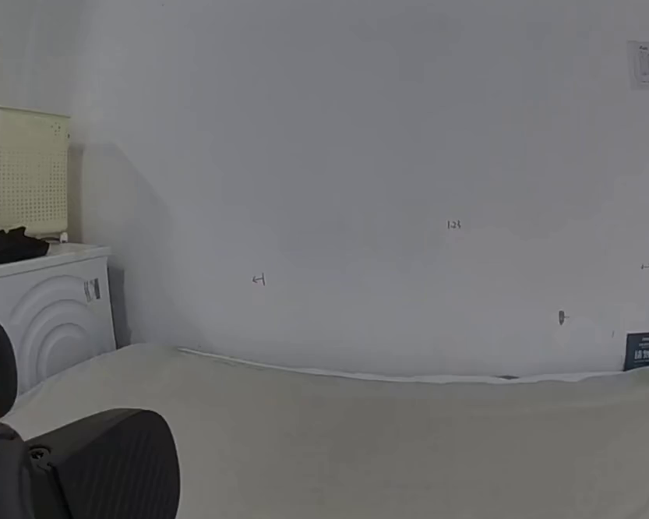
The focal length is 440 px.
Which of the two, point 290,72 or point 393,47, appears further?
point 290,72

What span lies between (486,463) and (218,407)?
663mm

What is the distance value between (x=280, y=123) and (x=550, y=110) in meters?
0.863

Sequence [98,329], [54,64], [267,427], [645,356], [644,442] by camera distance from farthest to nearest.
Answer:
[54,64]
[98,329]
[645,356]
[267,427]
[644,442]

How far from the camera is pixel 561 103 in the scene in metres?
1.125

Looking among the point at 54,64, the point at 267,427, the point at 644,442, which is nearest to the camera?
the point at 644,442

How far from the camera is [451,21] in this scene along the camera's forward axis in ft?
3.924

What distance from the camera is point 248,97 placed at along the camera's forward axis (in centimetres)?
144.7

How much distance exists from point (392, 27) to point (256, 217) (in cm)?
76.4

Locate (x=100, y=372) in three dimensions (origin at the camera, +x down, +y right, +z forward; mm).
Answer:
(356, -701, 1264)

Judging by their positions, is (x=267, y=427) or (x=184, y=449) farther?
(x=267, y=427)

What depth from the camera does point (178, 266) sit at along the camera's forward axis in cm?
162.4

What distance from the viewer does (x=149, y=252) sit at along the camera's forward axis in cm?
166.8

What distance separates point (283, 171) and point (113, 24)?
3.575 ft

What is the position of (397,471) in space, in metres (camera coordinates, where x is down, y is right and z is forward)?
(0.425, 0.127, 0.820)

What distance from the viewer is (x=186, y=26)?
1.505 metres

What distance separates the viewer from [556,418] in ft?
3.053

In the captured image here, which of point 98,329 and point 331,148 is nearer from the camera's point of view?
point 331,148

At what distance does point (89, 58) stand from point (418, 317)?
5.739 ft

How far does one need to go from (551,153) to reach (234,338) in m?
1.227

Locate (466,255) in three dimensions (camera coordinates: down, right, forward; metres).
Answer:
(-0.009, 0.422, 1.279)

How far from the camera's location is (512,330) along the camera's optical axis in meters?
1.262

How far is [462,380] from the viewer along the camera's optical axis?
1.230 metres
